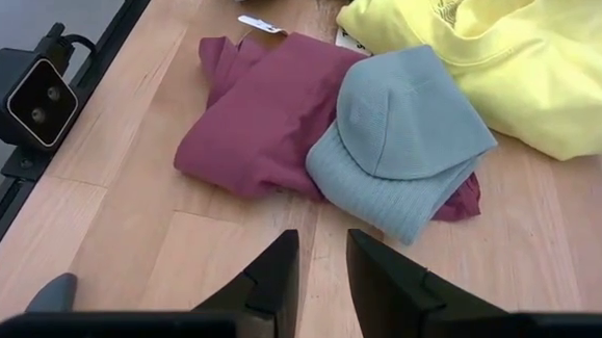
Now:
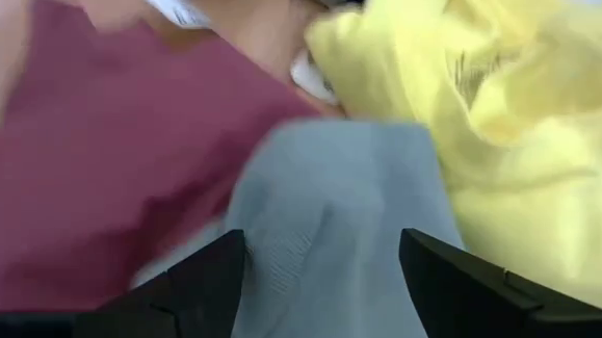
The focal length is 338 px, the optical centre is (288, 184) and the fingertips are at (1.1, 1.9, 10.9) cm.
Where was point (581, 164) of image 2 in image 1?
[529, 37]
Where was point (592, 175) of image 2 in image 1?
[538, 42]
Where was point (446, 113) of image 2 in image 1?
[439, 33]
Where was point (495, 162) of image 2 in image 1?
[477, 51]
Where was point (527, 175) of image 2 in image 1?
[499, 53]
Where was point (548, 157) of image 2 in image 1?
[507, 39]
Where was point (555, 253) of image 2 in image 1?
[531, 95]
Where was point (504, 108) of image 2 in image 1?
[475, 19]
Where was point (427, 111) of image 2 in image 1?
[428, 36]
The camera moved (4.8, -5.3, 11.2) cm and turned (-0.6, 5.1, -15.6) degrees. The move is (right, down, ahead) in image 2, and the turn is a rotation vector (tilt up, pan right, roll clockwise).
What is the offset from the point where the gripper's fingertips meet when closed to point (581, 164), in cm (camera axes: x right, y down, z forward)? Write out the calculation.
Same point in image 1: (529, 37)
Lens distortion: small
With the camera's turn undone = (529, 37) rotated by (0.6, -5.1, 15.6) degrees = (516, 104)
Disparity in x = 516 - 581 = -65 px
Pixels from centre = 516 - 288 = 228 px
Depth = (focal length · move right - pixels from centre · move ahead) / disparity = (338 · 4.8 - 228 · 11.2) / (-65) = (1622.4 - 2553.6) / (-65) = -931.2 / (-65) = 14.3 cm
Right of the camera ≈ 12.6 cm
Down from the camera ≈ -0.8 cm
Offset = (right, down, depth) - fingertips = (12.6, -0.8, 14.3) - (1.1, 1.9, 10.9) = (11.5, -2.7, 3.4) cm
Between the fingers? no
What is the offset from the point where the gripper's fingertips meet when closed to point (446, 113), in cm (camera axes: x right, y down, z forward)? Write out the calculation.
Same point in image 1: (439, 33)
Lens distortion: small
With the camera's turn undone = (439, 33) rotated by (0.6, -5.1, 15.6) degrees = (439, 75)
Disparity in y = 75 - 113 = -38 px
Pixels from centre = 75 - 184 = -109 px
Depth = (focal length · move down - pixels from centre · move ahead) / disparity = (338 · (-5.3) - (-109) · 11.2) / (-38) = (-1791.4 - (-1220.8)) / (-38) = -570.6 / (-38) = 15.0 cm
Right of the camera = (x - centre x) · depth / focal length = (446 - 288) · 15.0 / 338 = 7.0 cm
Down from the camera = (y - centre y) · depth / focal length = (113 - 184) · 15.0 / 338 = -3.2 cm
Offset = (right, down, depth) - fingertips = (7.0, -3.2, 15.0) - (1.1, 1.9, 10.9) = (5.9, -5.1, 4.1) cm
Between the fingers? no
